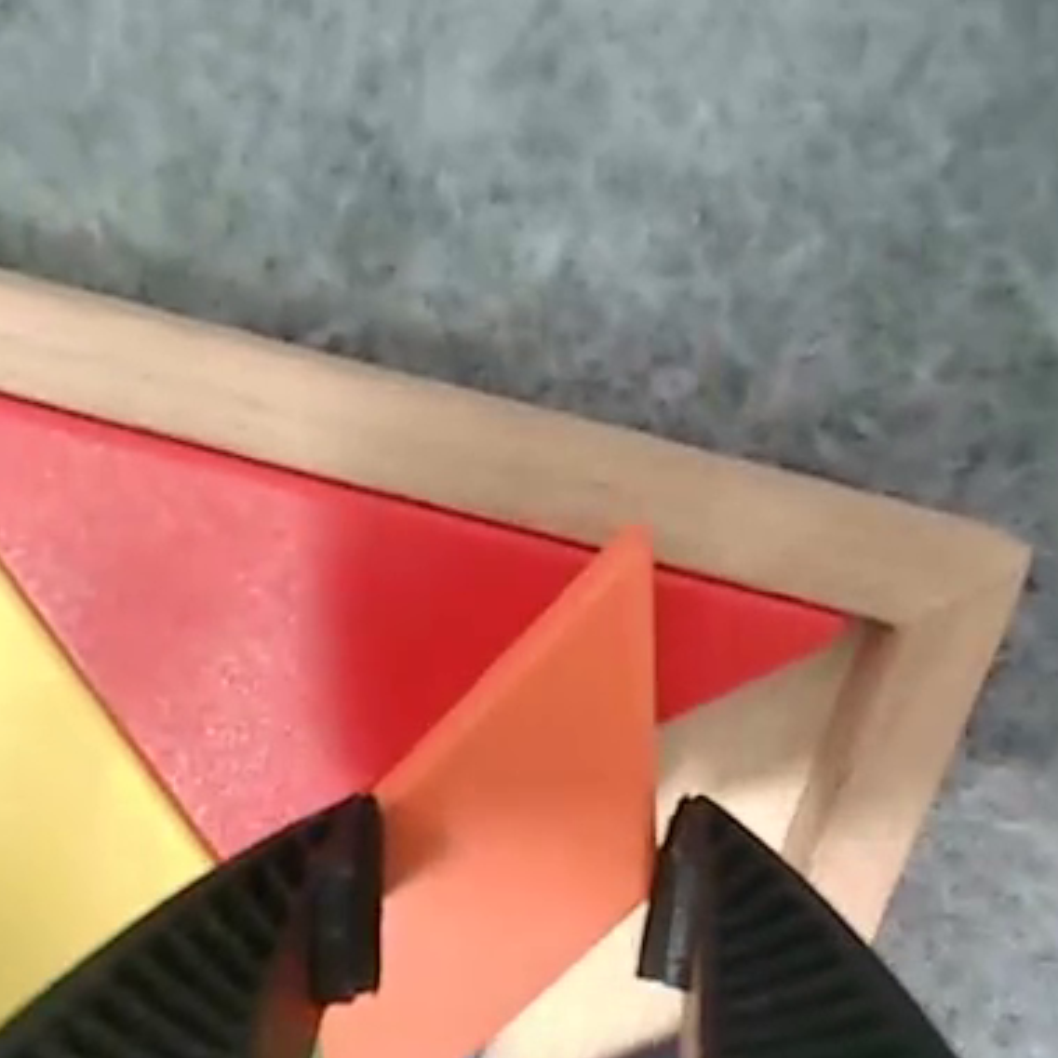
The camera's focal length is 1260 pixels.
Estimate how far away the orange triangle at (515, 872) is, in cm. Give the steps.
Physical size ≈ 2.5 cm
Edges: (401, 761), (591, 945)
Size in pixels = sqrt((591 - 401)^2 + (945 - 761)^2) = 264 px
Depth = focal length * physical size / size in pixels = 1260 * 2.5 / 264 = 11.9 cm
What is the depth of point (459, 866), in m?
0.118
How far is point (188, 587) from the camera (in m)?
0.119
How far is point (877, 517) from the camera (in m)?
0.115
